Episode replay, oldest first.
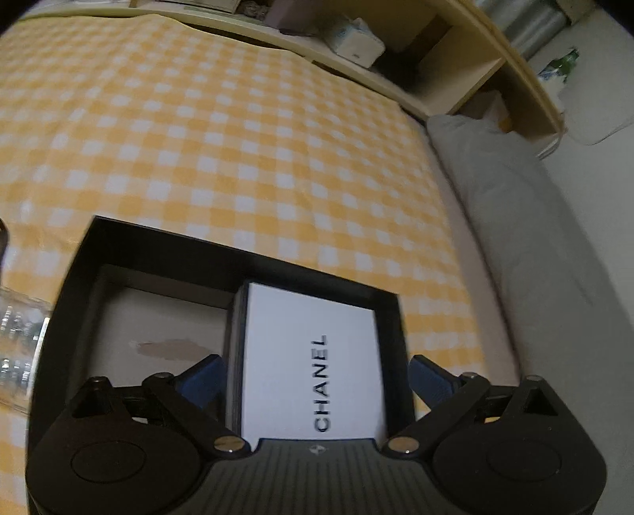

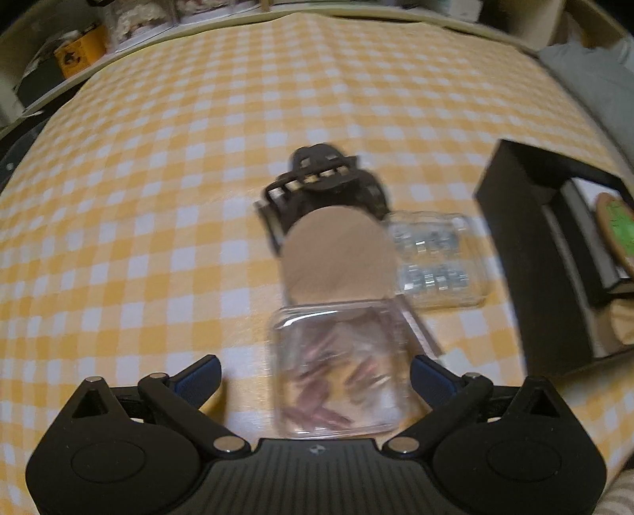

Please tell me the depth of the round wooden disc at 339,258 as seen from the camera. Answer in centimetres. 16.4
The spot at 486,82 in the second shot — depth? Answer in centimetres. 30.8
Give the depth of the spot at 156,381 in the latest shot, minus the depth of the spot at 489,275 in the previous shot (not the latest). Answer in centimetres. -34.6
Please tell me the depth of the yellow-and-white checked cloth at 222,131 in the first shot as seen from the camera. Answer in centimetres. 26.4
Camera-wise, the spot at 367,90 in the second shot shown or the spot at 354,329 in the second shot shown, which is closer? spot at 354,329 in the second shot shown
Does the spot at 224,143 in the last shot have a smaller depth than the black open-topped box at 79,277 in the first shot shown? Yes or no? No.
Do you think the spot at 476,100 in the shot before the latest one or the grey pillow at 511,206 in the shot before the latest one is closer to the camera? grey pillow at 511,206 in the shot before the latest one
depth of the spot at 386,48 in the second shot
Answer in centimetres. 32.9
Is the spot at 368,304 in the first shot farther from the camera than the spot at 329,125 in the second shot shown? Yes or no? No.
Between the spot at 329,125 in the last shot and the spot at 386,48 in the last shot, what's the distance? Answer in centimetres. 23.8
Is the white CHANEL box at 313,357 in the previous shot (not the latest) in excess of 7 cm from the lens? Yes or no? Yes.
